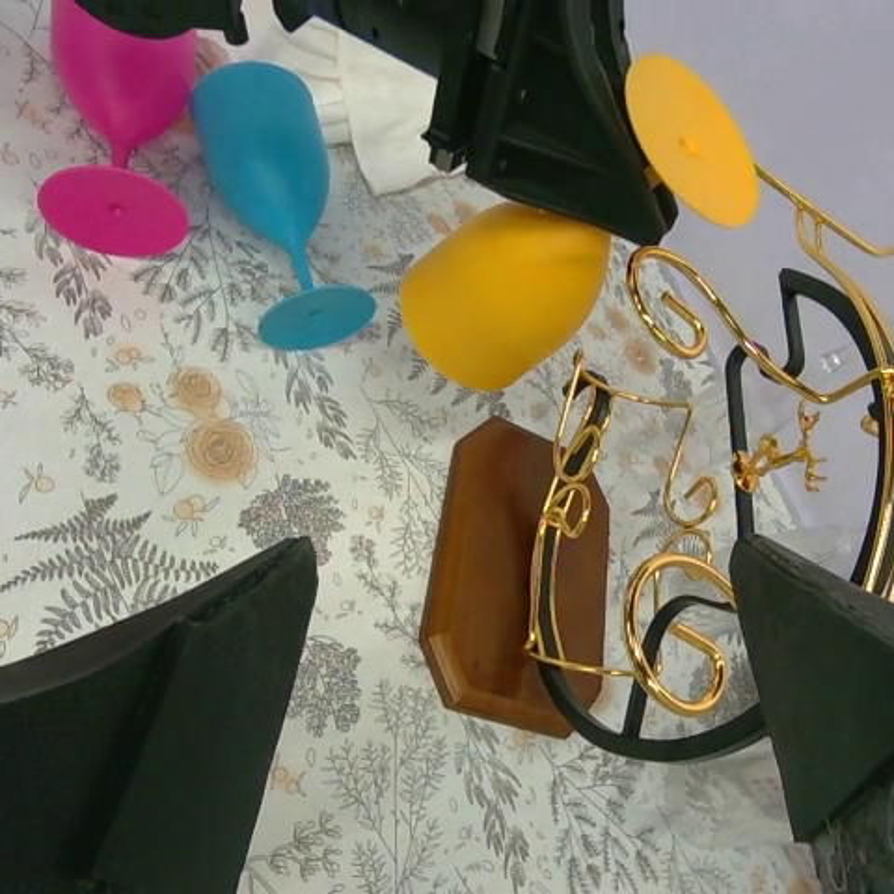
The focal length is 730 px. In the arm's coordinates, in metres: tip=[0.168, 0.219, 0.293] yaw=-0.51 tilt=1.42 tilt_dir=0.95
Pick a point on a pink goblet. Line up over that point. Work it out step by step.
Pink goblet: pixel (125, 82)
Where the gripper would land: (208, 730)
Gap right in the picture ≈ -0.130 m
Gap up in the picture ≈ 0.337 m
Picture right, in the arm's axes = (cos(yaw), sin(yaw)) = (cos(-0.51), sin(-0.51)) = (0.873, -0.488)
Picture up, in the arm's axes = (-sin(yaw), cos(yaw)) = (0.488, 0.873)
Move = gap right · picture right + gap up · picture up = -0.130 · (0.873, -0.488) + 0.337 · (0.488, 0.873) = (0.051, 0.358) m
New position = tip + move = (0.168, 0.219) + (0.051, 0.358) = (0.219, 0.577) m
Length of the move = √(0.051² + 0.358²) = 0.362 m
Lined up to begin with (within 0.02 m)? 0.362 ≥ 0.02, so no
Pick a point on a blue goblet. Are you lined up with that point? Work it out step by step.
Blue goblet: pixel (254, 116)
Where the gripper would land: (208, 730)
Gap right in the picture ≈ -0.060 m (measured in the arm's xy plane; from this camera angle, the point appears right of the landing spot)
Gap up in the picture ≈ 0.349 m
Picture right, in the arm's axes = (cos(yaw), sin(yaw)) = (cos(-0.51), sin(-0.51)) = (0.873, -0.488)
Picture up, in the arm's axes = (-sin(yaw), cos(yaw)) = (0.488, 0.873)
Move = gap right · picture right + gap up · picture up = -0.060 · (0.873, -0.488) + 0.349 · (0.488, 0.873) = (0.118, 0.334) m
New position = tip + move = (0.168, 0.219) + (0.118, 0.334) = (0.286, 0.553) m
Length of the move = √(0.118² + 0.334²) = 0.354 m
Lined up (within 0.02 m)? 0.354 ≥ 0.02, so no
